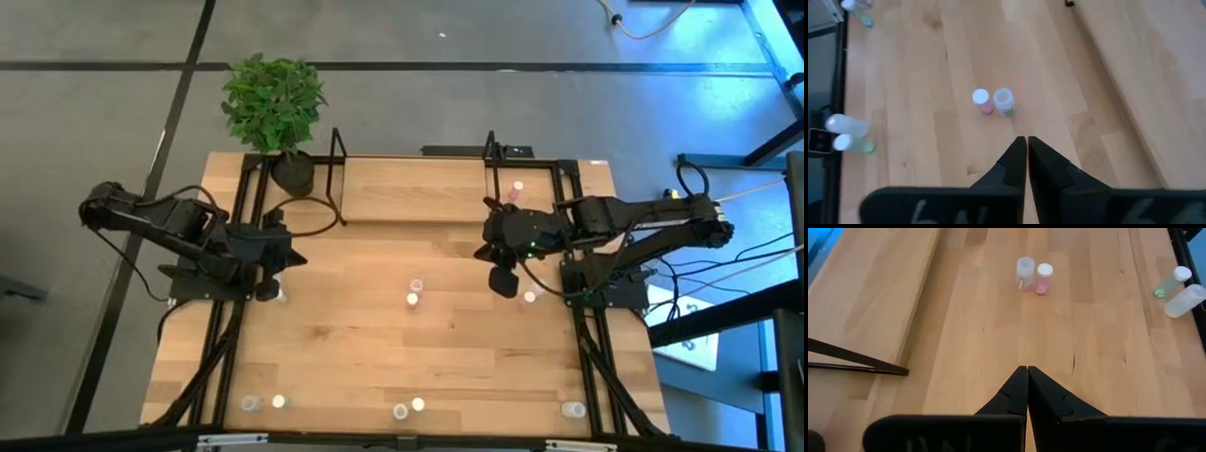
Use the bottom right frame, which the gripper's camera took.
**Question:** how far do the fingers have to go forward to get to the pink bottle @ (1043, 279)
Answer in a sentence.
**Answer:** To be level with the pink bottle @ (1043, 279), the gripper must still advance 27.3 cm.

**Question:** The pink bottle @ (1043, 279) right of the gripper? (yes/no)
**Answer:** yes

